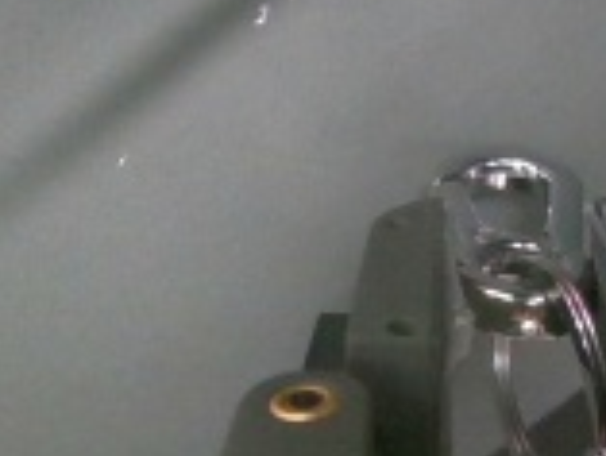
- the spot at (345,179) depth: 0.142 m
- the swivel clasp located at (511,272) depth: 0.101 m
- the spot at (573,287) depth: 0.099 m
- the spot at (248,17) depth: 0.141 m
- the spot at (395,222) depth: 0.104 m
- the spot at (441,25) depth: 0.138 m
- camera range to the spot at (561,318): 0.100 m
